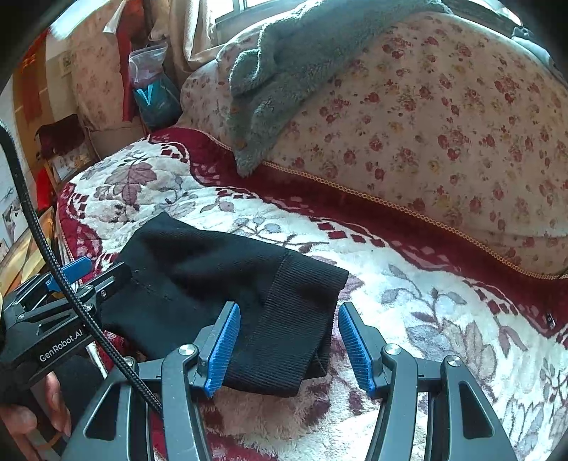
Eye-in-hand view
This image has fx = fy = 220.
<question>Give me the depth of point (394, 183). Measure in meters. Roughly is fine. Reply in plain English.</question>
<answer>In camera coordinates, point (394, 183) has a depth of 0.35 m.</answer>
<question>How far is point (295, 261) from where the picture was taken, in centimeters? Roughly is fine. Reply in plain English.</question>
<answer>From the lens, point (295, 261) is about 17 cm away.</answer>
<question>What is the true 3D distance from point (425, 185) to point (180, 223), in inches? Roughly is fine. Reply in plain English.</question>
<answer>The estimated distance from point (180, 223) to point (425, 185) is 15 in.</answer>
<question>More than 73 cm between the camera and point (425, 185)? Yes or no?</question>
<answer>No.</answer>
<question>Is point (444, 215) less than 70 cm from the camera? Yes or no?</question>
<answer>Yes.</answer>
